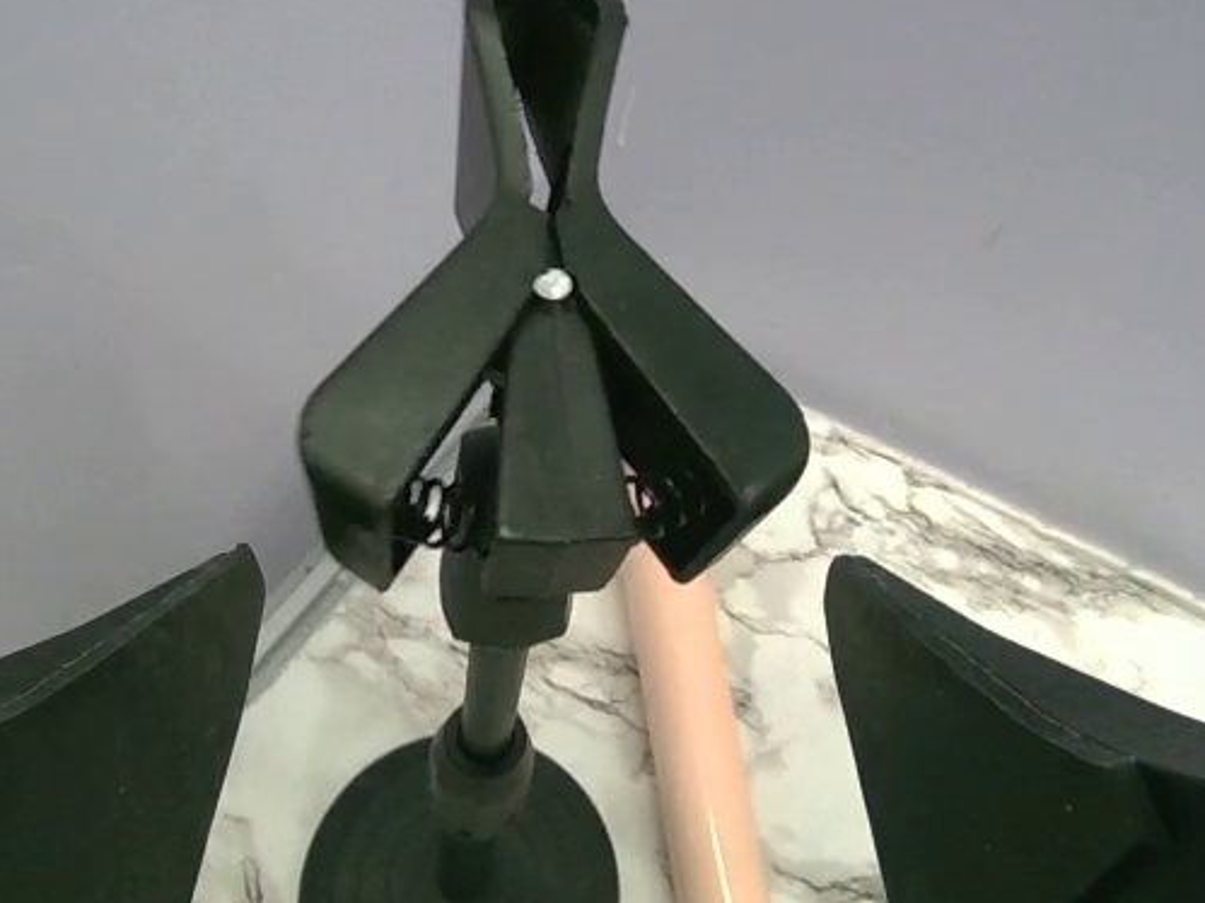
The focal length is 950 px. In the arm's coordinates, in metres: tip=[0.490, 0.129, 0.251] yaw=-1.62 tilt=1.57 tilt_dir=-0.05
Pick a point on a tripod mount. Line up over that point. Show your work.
Tripod mount: pixel (462, 882)
Going straight down, the gripper lands at: (542, 578)
Offset right in the image ~ 0.001 m
Offset up in the image ~ 0.008 m, ignoring height (the point only appears below the landing spot because of the viewpoint)
Image right, in the arm's axes = (cos(yaw), sin(yaw)) = (cos(-1.62), sin(-1.62)) = (-0.049, -0.999)
Image up, in the arm's axes = (-sin(yaw), cos(yaw)) = (0.999, -0.049)
Move = offset right * image right + offset up * image up = 0.001 * (-0.049, -0.999) + 0.008 * (0.999, -0.049) = (0.008, -0.001) m
Goal = tip + move = (0.490, 0.129) + (0.008, -0.001) = (0.498, 0.128) m
Distance to move = sqrt(0.008**2 + (-0.001)**2) = 0.008 m
Already lined up (within 0.02 m)? 0.008 < 0.02, so yes
